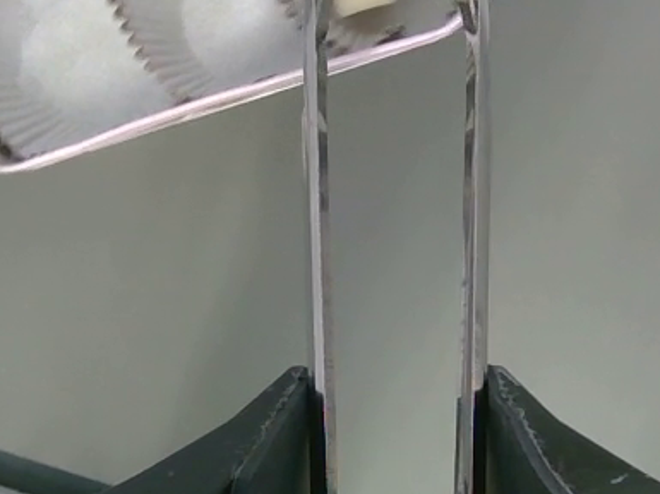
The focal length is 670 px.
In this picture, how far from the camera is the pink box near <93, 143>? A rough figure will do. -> 23 centimetres
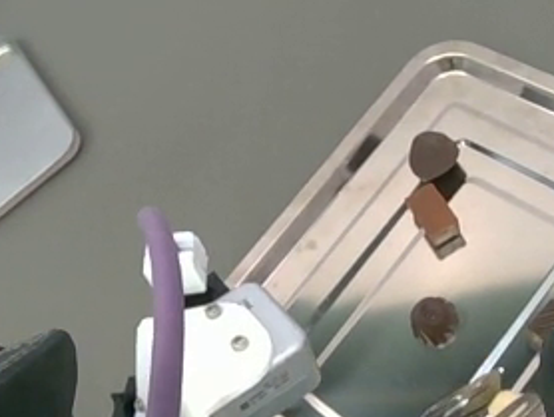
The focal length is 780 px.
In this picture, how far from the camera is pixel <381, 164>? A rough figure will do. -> 53 centimetres
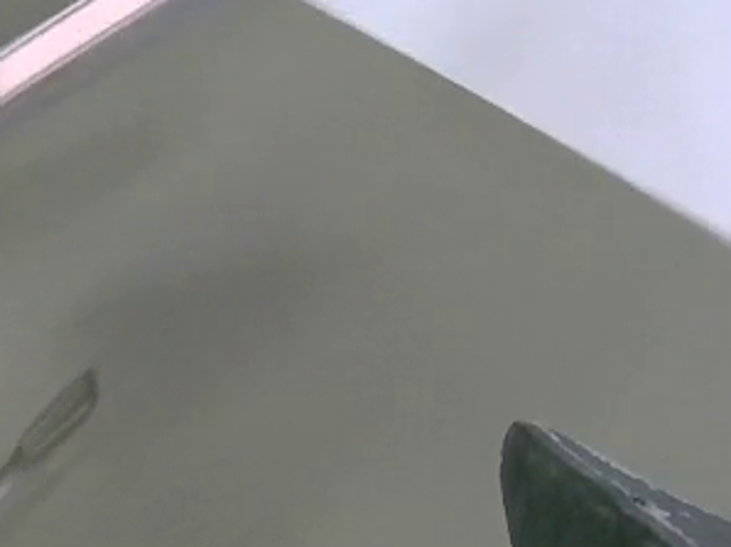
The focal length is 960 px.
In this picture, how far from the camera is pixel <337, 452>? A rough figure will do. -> 52 centimetres
